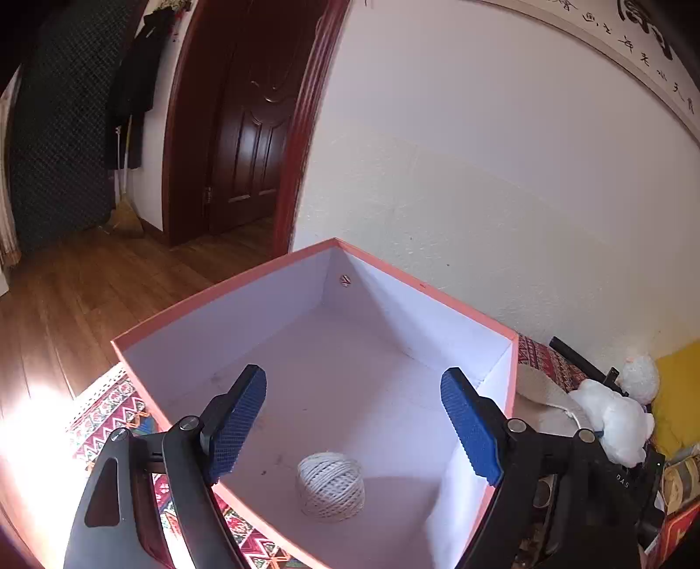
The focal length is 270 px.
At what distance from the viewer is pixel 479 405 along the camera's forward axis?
0.274 feet

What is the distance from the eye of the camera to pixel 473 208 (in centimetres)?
54.8

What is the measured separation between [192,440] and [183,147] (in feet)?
4.859

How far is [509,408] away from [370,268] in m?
0.253

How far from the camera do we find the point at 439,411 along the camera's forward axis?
0.318 metres

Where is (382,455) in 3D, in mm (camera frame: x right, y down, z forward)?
(36, 178, 259)

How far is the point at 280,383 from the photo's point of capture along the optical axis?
12.16 inches

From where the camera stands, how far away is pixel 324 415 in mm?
289

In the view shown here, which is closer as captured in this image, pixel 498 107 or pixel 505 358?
pixel 505 358

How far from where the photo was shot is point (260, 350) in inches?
13.32

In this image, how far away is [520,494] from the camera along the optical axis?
1.67 inches

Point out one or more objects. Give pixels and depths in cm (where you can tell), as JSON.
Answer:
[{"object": "yellow cushion", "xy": [678, 394]}, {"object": "orange box", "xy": [420, 287], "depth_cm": 34.7}, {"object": "white plush toy", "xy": [613, 416]}]

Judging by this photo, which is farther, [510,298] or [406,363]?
[510,298]

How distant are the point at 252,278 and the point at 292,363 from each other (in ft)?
0.405

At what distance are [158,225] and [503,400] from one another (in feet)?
5.581

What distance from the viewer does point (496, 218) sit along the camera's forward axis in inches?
20.86

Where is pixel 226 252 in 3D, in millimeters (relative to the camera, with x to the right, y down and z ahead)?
(-702, -239, 1418)

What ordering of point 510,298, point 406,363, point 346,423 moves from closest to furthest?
point 346,423 → point 406,363 → point 510,298
